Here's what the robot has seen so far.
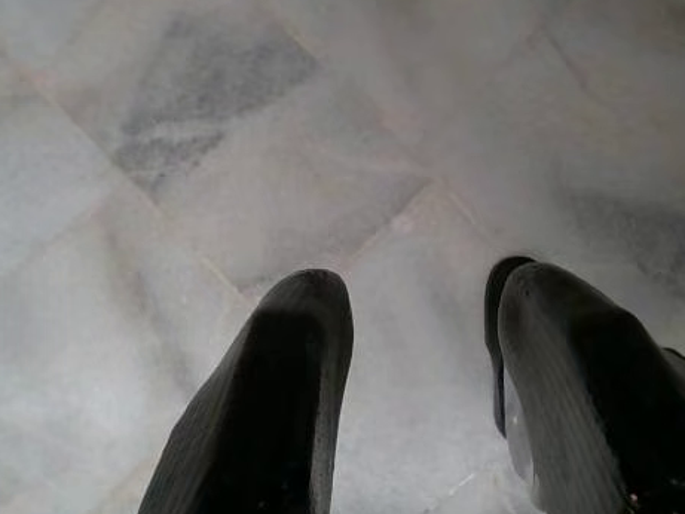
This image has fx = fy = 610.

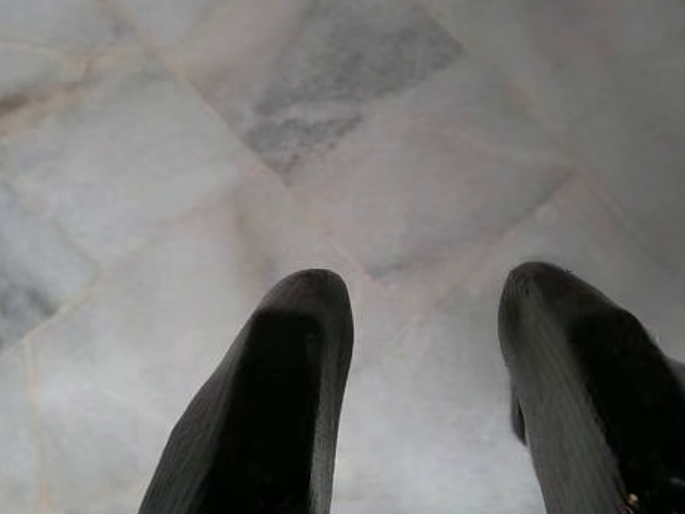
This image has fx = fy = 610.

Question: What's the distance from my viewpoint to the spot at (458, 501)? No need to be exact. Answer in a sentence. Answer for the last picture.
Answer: The image puts the spot at (458, 501) at a depth of 641 mm.

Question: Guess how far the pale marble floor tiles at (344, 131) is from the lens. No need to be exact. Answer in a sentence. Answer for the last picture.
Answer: The image puts the pale marble floor tiles at (344, 131) at a depth of 673 mm.

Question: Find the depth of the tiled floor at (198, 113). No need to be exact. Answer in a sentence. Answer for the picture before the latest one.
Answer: From the look of it, the tiled floor at (198, 113) is 696 mm from the camera.

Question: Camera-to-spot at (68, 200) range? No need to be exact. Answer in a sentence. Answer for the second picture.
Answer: Along the camera's viewing axis, the spot at (68, 200) is 738 mm out.

